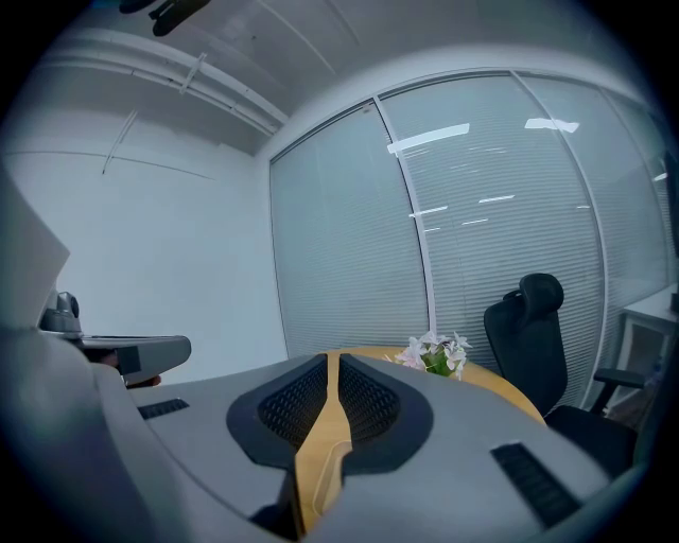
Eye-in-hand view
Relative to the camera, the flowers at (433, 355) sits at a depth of 0.354 meters.
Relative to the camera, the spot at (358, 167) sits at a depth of 0.855 meters.
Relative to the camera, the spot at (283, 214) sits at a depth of 1.137 meters.
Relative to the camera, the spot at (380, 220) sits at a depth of 0.814 meters.
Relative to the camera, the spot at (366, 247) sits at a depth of 0.855 meters.
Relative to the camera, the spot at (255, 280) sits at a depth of 1.104 meters.
